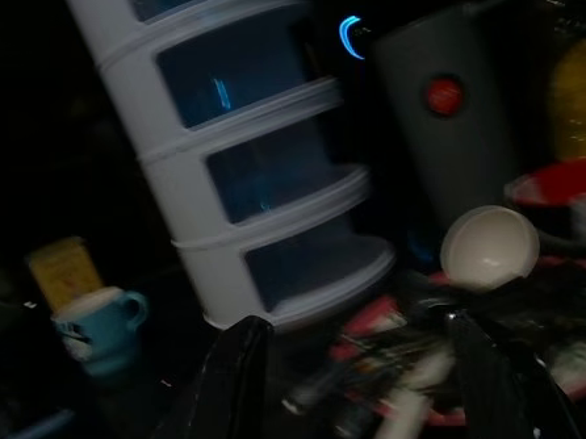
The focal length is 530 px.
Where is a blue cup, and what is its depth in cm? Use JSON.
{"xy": [99, 326], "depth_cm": 60.4}
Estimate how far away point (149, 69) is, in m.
0.489
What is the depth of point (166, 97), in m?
0.496
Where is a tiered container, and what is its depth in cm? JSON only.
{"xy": [245, 256], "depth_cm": 53.6}
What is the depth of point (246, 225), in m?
0.524
